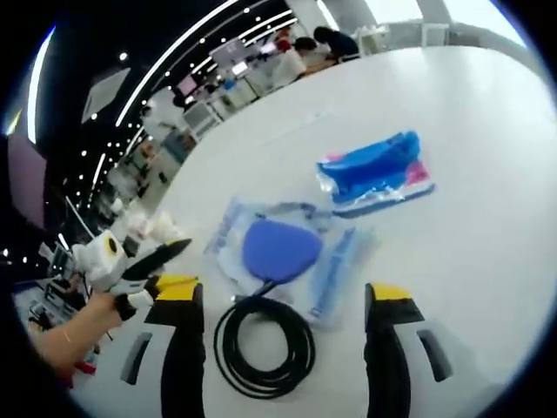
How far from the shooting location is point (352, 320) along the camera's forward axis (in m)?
0.128

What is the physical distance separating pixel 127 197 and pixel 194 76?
3.617m

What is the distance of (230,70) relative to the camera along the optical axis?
246.0 cm

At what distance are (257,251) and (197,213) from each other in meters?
0.244

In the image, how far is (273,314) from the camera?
0.497 feet

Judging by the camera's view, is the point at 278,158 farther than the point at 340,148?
Yes

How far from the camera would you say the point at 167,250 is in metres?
0.259

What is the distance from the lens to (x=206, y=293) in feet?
0.761

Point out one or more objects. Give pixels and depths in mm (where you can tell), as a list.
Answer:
- cable coil [261,347]
- blue disc [278,246]: 208 mm

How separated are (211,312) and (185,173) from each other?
2.135 feet

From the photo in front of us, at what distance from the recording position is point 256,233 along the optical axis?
24.0cm

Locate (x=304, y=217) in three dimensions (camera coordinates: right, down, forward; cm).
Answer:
(2.7, 1.4, 22.5)

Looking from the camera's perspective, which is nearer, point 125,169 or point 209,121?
point 209,121

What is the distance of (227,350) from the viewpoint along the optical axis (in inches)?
5.77

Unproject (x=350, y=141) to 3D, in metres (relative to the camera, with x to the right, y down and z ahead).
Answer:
(0.113, -0.106, 0.279)

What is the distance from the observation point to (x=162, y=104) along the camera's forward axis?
105.91 inches

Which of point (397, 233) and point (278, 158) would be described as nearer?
point (397, 233)

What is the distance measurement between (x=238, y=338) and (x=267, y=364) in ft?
0.158
